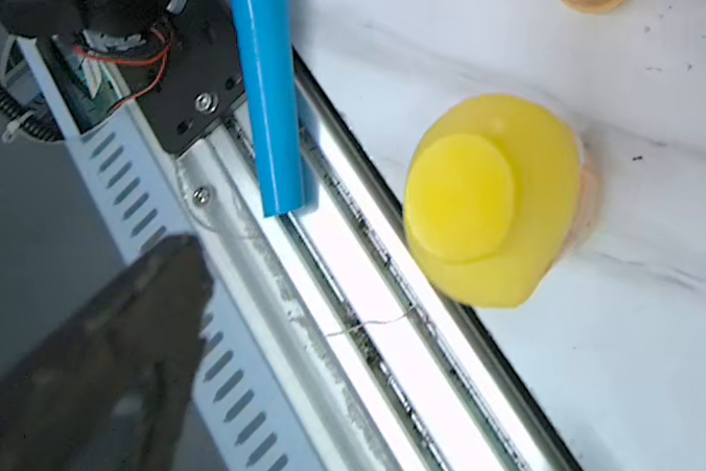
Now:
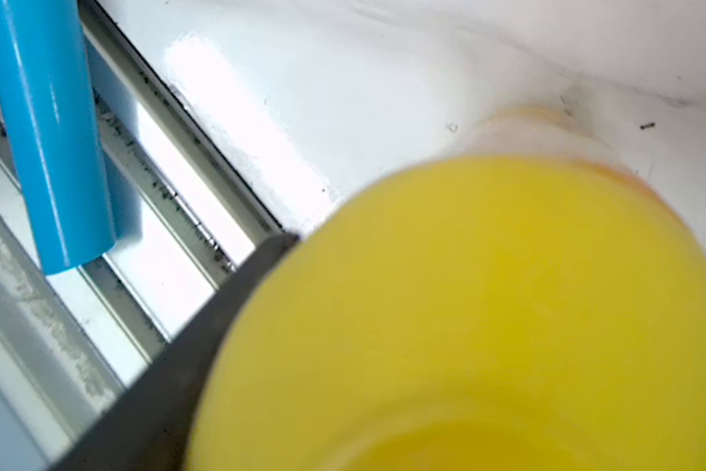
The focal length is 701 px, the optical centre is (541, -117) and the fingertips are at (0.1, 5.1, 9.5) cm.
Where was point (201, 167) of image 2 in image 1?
[355, 166]
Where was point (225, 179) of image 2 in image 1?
[369, 174]
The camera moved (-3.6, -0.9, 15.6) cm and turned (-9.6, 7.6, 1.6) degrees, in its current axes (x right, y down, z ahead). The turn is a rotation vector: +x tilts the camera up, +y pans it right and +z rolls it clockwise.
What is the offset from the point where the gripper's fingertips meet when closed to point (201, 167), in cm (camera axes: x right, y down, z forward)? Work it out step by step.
Same point in image 1: (355, 166)
Lens distortion: small, but non-square pixels can throw off triangulation
Estimated depth ≈ 25.4 cm
Right of the camera ≈ -12.3 cm
Down from the camera ≈ 9.6 cm
From the fingertips = (right, down, depth) - fingertips = (-12.3, 9.6, 25.4) - (0.1, 5.1, 9.5) = (-12.4, 4.5, 15.9) cm
Between the fingers? no
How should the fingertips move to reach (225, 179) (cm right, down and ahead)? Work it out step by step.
Same point in image 1: (369, 174)
Lens distortion: small, but non-square pixels can throw off triangulation
Estimated depth ≈ 25.3 cm
Right of the camera ≈ -11.4 cm
Down from the camera ≈ 10.0 cm
From the fingertips = (right, down, depth) - fingertips = (-11.4, 10.0, 25.3) - (0.1, 5.1, 9.5) = (-11.5, 4.9, 15.8) cm
Between the fingers? no
